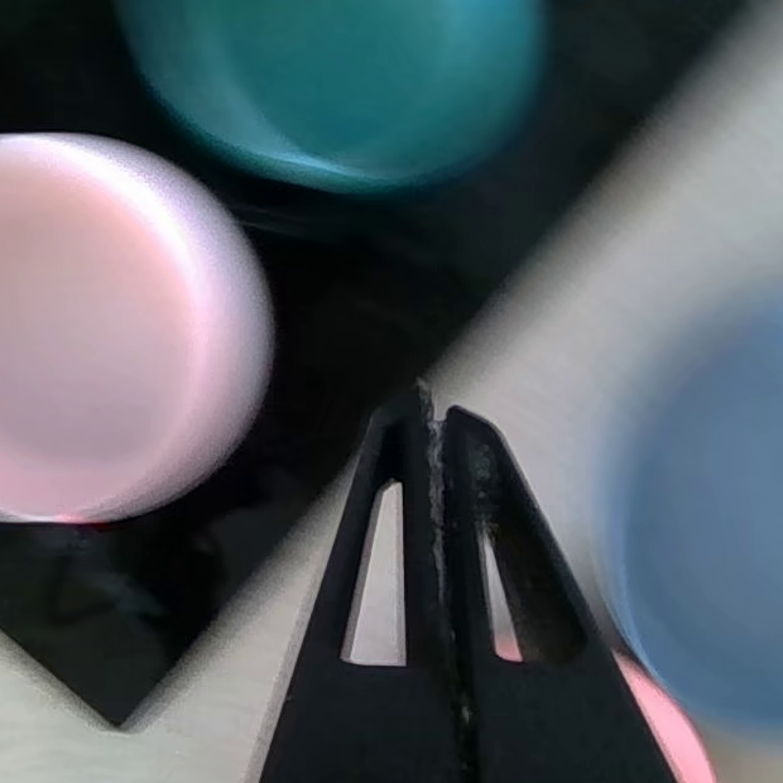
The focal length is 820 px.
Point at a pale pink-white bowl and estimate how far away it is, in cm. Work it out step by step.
Pixel: (33, 323)
Endpoints: (34, 134), (34, 523)
Span in the image = 523 - 134 = 389 px
True span: about 14.2 cm
Distance = focal length * true span / span in the image = 820 * 14.2 / 389 = 29.9 cm
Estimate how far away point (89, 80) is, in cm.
31.1
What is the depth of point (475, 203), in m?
0.349
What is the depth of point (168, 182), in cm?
31.6
